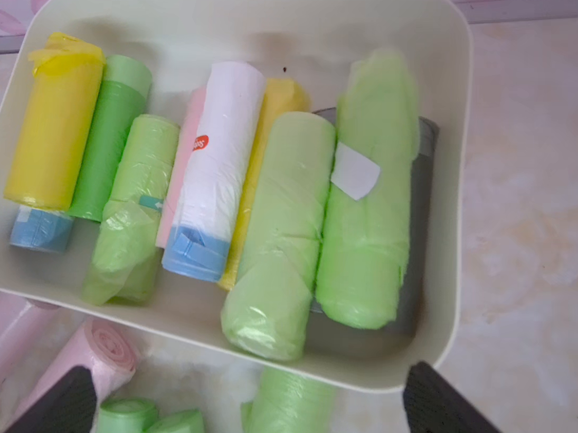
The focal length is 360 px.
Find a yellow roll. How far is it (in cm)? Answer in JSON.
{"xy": [69, 64], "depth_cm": 29.5}
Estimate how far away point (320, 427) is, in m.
0.23
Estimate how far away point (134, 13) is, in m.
0.34
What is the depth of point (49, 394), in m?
0.08
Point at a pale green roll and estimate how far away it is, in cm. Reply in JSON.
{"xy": [266, 310], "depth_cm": 20.6}
